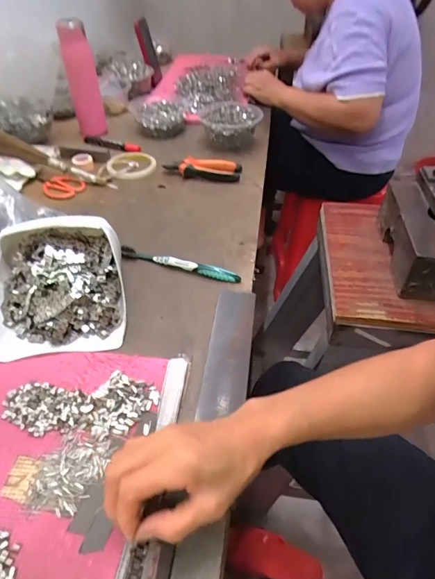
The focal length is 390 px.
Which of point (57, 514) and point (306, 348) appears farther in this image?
point (306, 348)

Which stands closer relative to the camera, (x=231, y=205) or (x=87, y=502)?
(x=87, y=502)

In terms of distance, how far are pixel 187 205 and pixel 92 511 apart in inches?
18.98

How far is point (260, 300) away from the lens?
1.513 m

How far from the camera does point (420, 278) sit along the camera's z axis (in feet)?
1.761

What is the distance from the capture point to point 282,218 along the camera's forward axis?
154.2 centimetres

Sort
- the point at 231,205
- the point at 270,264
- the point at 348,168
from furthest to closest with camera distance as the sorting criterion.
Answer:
the point at 270,264, the point at 348,168, the point at 231,205

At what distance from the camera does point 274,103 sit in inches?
40.83

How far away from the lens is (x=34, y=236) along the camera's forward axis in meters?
0.495

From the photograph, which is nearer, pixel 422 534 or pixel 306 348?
pixel 422 534

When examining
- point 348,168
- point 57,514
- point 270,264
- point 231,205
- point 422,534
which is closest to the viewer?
point 57,514

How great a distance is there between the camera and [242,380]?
0.423 meters

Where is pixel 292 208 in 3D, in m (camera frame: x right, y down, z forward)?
(0.286, -0.310, 1.488)

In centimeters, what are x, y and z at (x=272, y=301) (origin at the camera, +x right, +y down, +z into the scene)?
(21.7, 4.8, 152.8)

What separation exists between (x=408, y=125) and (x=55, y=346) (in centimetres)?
102.7

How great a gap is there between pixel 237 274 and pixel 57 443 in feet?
1.015

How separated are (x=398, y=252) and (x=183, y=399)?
1.289 ft

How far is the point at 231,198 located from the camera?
27.26 inches

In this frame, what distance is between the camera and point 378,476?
517 mm

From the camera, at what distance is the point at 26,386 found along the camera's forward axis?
1.340 feet

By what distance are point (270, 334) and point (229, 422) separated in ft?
2.315

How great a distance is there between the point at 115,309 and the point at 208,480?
10.11 inches

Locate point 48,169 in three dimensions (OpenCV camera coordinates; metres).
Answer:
(-0.322, -0.230, 0.743)
